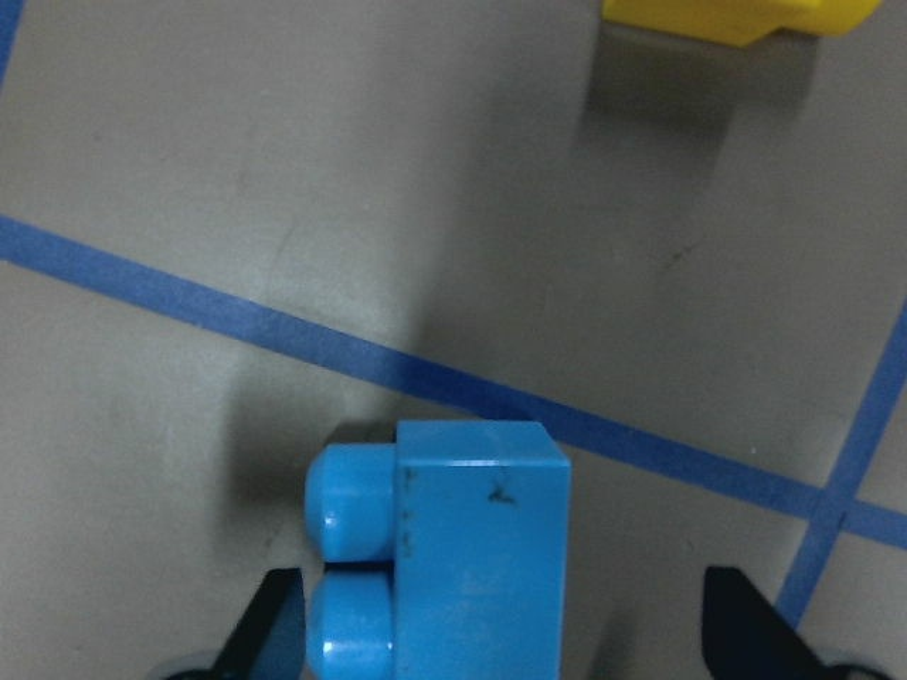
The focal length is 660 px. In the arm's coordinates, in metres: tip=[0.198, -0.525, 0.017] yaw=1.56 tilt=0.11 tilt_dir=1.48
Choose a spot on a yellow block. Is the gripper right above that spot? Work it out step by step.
Yellow block: pixel (731, 21)
Going straight down, the gripper lands at: (508, 578)
Gap right in the picture ≈ 0.052 m
Gap up in the picture ≈ 0.129 m
Picture right, in the arm's axes = (cos(yaw), sin(yaw)) = (cos(1.56), sin(1.56)) = (0.011, 1.000)
Picture up, in the arm's axes = (-sin(yaw), cos(yaw)) = (-1.000, 0.011)
Move = gap right * picture right + gap up * picture up = 0.052 * (0.011, 1.000) + 0.129 * (-1.000, 0.011) = (-0.128, 0.053) m
Goal = tip + move = (0.198, -0.525) + (-0.128, 0.053) = (0.070, -0.472) m
Distance to move = sqrt((-0.128)^2 + 0.053^2) = 0.139 m
Lined up (within 0.02 m)? 0.139 >= 0.02, so no
